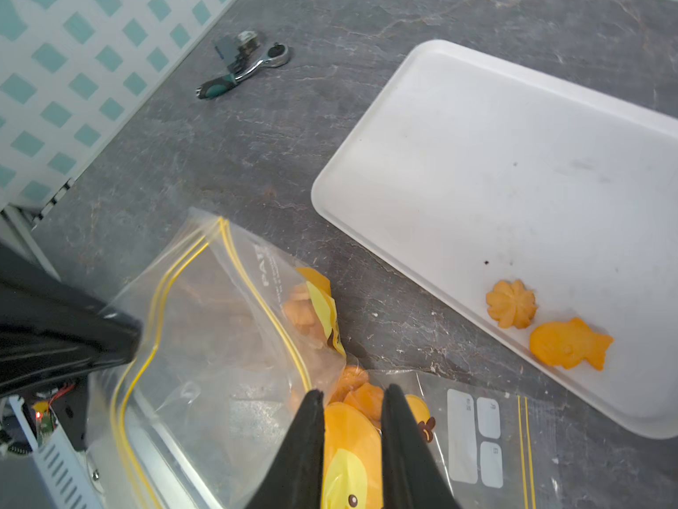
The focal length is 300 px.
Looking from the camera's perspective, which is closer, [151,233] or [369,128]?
[369,128]

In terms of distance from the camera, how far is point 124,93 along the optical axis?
1.769 feet

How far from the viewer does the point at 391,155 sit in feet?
1.16

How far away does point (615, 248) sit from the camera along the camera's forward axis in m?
0.27

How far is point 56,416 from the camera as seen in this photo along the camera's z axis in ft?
1.17

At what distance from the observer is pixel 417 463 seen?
6.8 cm

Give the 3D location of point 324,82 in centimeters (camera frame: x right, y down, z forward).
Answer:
(-1.9, -22.9, 41.7)

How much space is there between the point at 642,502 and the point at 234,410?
1.152 ft

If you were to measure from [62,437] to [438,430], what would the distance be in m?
0.41

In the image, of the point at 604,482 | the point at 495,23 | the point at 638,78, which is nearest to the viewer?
the point at 604,482

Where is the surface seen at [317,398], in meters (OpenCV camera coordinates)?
(-0.006, 0.041, 0.093)

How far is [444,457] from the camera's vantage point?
26.1 cm

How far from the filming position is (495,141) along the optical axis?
32.9 cm

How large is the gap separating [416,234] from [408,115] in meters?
0.15

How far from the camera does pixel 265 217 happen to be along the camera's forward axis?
37.5 centimetres

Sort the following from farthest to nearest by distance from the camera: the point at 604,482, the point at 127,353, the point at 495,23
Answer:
the point at 495,23 → the point at 604,482 → the point at 127,353

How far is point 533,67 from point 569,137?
4.04 inches

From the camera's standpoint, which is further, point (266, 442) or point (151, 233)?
point (151, 233)

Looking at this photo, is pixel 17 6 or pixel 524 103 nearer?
pixel 524 103

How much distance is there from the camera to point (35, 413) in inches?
14.55

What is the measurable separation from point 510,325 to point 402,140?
225 millimetres

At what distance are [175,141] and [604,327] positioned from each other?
566mm

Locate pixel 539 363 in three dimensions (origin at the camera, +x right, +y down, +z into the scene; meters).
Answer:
(0.178, 0.090, 0.260)
